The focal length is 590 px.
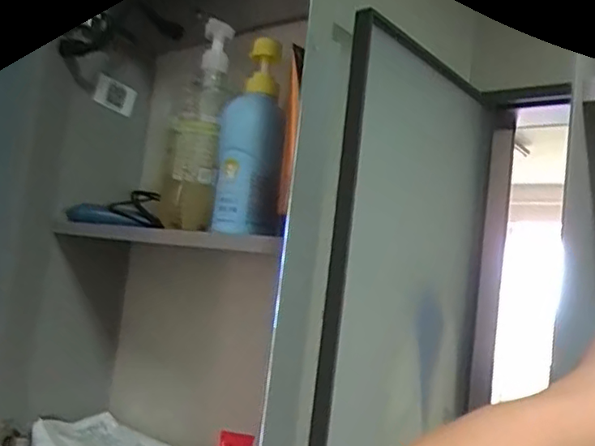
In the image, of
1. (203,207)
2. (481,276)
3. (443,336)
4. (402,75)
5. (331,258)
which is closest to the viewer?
(203,207)

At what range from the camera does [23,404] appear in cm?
86.5

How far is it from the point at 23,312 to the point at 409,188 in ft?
3.27

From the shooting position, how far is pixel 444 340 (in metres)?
1.67

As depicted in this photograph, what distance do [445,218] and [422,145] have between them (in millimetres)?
236

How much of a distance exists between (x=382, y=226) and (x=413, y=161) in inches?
8.25

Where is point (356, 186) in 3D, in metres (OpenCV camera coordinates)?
(0.126, -0.077, 1.276)

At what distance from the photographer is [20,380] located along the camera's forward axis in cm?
82.5

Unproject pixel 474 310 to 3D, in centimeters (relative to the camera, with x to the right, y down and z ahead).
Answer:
(53.4, 26.3, 179.2)

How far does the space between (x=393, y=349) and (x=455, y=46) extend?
1.09m

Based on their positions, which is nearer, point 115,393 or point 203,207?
point 203,207

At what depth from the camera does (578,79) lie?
0.38 meters

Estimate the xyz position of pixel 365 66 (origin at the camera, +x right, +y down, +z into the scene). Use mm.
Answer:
(150, -347, 1314)

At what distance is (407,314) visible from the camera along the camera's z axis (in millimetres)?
1516

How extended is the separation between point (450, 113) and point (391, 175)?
0.40 metres

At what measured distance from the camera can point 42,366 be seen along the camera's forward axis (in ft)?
2.74

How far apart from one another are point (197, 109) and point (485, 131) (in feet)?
4.38

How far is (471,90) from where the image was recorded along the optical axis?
182.1 centimetres

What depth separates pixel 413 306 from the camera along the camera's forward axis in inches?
60.64

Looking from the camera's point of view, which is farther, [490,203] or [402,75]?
[490,203]

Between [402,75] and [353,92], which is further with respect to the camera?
[402,75]

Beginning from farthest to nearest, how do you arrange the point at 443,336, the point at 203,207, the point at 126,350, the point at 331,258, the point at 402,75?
1. the point at 443,336
2. the point at 402,75
3. the point at 331,258
4. the point at 126,350
5. the point at 203,207

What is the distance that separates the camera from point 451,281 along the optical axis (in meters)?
1.70
